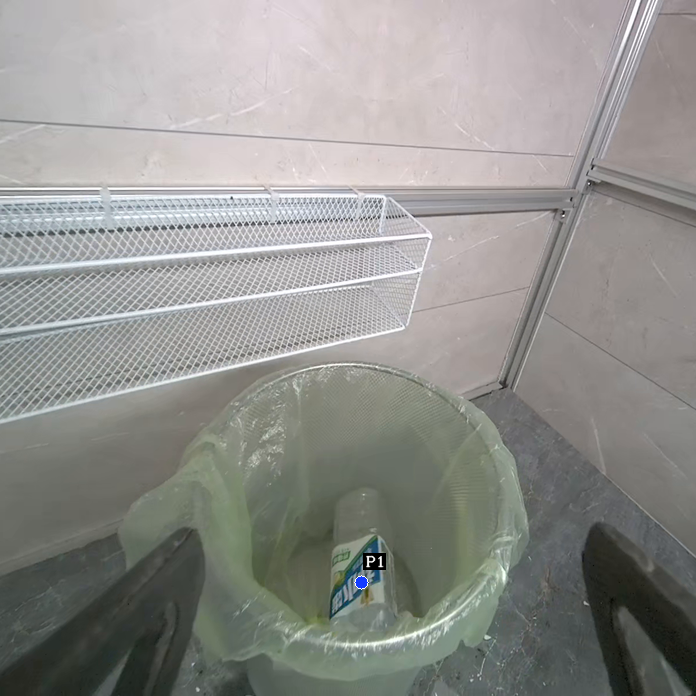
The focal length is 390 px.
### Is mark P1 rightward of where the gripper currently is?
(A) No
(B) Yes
(A) No

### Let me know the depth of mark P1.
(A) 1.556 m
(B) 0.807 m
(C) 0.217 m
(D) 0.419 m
(D) 0.419 m

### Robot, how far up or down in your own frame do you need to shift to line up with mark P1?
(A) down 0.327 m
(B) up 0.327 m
(A) down 0.327 m

